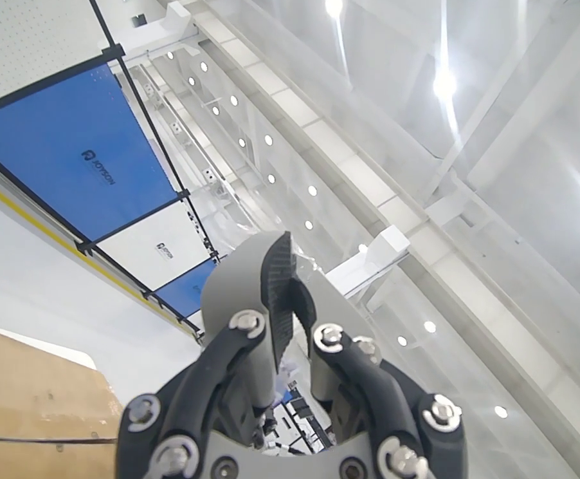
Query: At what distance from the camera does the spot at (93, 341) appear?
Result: approximately 208.1 cm
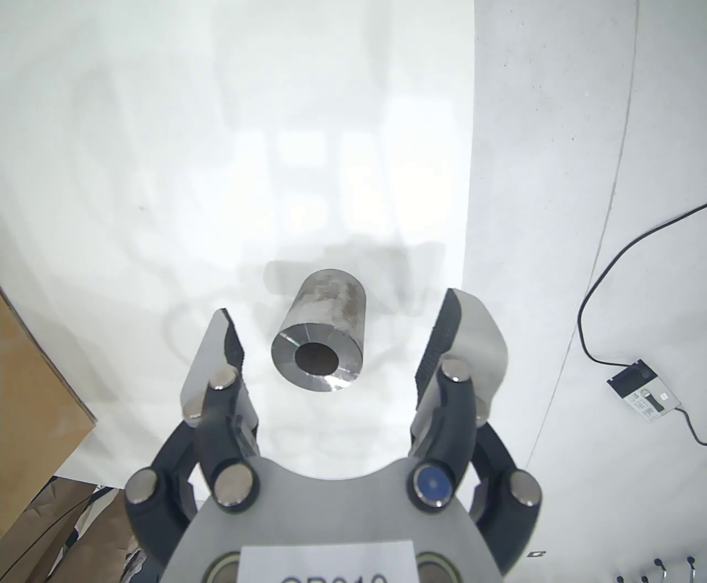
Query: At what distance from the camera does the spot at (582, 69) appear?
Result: approximately 48.6 cm
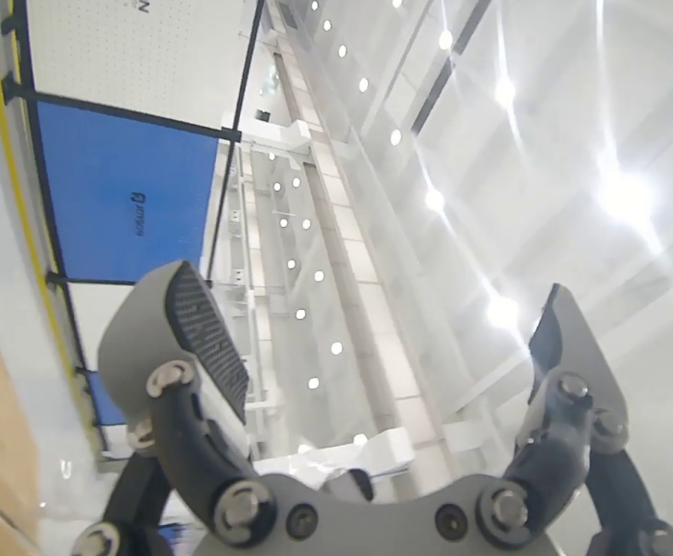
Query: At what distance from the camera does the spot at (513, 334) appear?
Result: approximately 636.6 cm
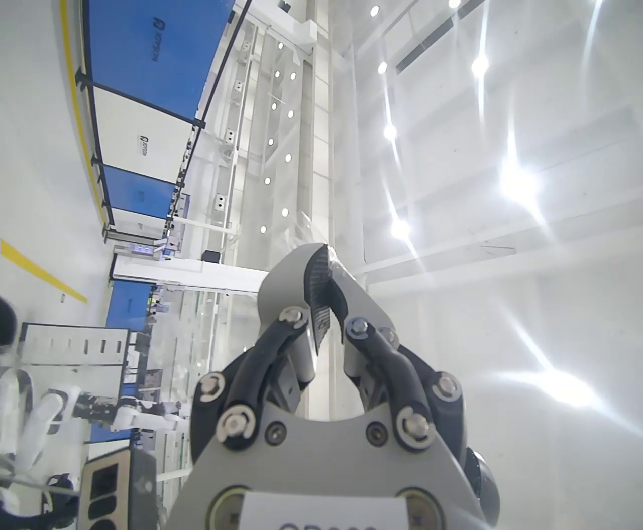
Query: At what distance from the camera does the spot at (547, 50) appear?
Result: approximately 455.0 cm
